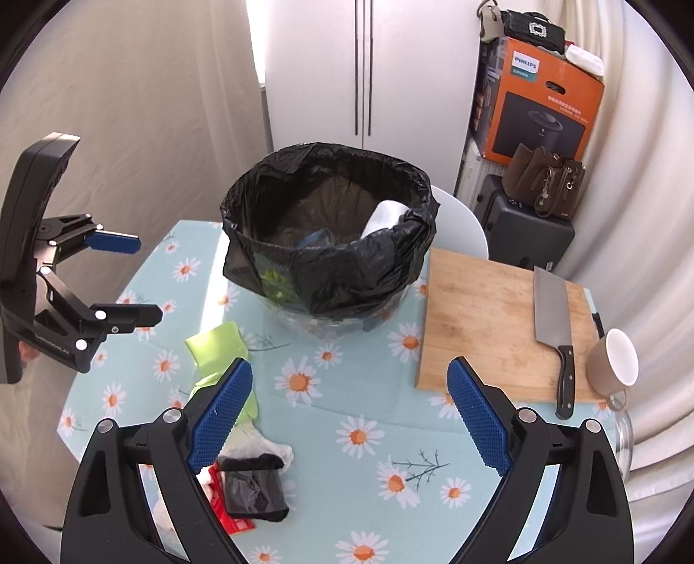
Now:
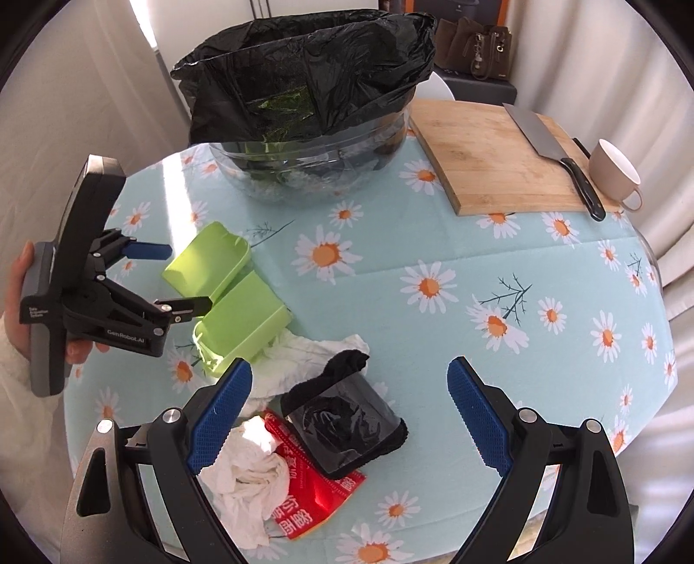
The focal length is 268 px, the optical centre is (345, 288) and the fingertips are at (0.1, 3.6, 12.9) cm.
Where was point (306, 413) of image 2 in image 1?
[231, 476]
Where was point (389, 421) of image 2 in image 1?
[275, 505]
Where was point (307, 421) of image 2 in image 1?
[231, 480]
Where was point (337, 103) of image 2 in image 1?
[320, 297]
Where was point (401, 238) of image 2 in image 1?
[357, 393]
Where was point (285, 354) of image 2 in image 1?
[240, 436]
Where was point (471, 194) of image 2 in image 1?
[435, 374]
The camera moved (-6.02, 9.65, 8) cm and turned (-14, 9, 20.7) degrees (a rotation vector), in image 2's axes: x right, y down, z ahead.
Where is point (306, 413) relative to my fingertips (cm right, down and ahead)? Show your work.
Same point in image 1: (231, 476)
Lens distortion: too large to triangulate
Estimated depth ≈ 15.3 cm
Right of the camera ≈ -2.5 cm
Down from the camera ≈ 7.8 cm
From the fingertips = (right, down, depth) − fingertips = (-2.5, 7.8, 15.3) − (0.1, 3.6, 12.9) = (-2.6, 4.2, 2.4) cm
Between the fingers? no
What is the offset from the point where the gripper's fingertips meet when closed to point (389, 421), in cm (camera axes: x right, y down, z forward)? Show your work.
Same point in image 1: (275, 505)
Lens distortion: large, but it has little effect on this depth
Without the rotation = (275, 505) rotated by (14, -9, -20.7) degrees = (305, 434)
Parallax in x = 305 − 389 = -84 px
Pixels from centre = 305 − 345 = -40 px
Depth = (focal length × move right − pixels from centre × move ahead) / parallax = (268 × (-6.02) − (-40) × 8) / (-84) = (-1613.36 − (-320)) / (-84) = -1293.36 / (-84) = 15.4 cm
Right of the camera ≈ 2.8 cm
Down from the camera ≈ 8.5 cm
From the fingertips = (right, down, depth) − fingertips = (2.8, 8.5, 15.4) − (0.1, 3.6, 12.9) = (2.7, 4.9, 2.5) cm
Between the fingers? no
